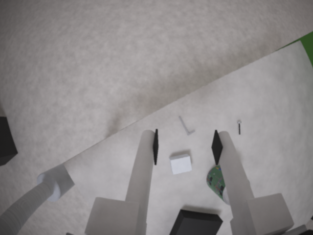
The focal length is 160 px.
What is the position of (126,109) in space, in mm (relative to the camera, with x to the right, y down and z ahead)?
(-223, -56, 1141)

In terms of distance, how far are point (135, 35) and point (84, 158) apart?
1.11 m

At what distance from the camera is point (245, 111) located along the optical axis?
0.40 meters

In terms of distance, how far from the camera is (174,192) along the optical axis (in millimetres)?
381

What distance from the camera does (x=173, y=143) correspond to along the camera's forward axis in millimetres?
386

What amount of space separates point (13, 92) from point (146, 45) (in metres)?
1.39

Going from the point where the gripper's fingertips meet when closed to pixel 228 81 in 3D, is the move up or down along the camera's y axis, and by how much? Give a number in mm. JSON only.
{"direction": "up", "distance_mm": 119}

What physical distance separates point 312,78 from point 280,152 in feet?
1.34

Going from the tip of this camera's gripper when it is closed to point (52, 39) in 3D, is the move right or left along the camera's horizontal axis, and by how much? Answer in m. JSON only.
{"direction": "left", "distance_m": 1.032}

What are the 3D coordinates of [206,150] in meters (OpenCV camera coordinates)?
(0.133, 0.088, 0.390)

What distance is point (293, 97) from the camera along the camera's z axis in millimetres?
414

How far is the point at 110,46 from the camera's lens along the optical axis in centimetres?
114.9

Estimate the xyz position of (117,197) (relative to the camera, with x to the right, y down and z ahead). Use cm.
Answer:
(-11.0, 21.1, 37.3)

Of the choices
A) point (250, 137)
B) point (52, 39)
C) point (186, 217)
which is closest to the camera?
point (186, 217)

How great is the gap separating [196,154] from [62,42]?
1441 millimetres

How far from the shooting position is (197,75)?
1.18 m

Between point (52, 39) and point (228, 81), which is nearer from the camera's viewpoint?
point (228, 81)

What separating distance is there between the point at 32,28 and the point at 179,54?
63.28 inches

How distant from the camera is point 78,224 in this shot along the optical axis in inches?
42.54

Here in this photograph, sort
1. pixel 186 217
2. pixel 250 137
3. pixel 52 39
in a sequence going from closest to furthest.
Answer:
pixel 186 217, pixel 250 137, pixel 52 39

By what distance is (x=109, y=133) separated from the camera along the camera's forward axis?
1129mm

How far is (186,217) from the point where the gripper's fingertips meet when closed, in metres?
0.33

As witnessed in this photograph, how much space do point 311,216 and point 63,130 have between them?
178.0 cm

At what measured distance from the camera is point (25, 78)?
3.599ft

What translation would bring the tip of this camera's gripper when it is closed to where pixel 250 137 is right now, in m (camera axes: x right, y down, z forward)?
(0.254, 0.045, 0.284)
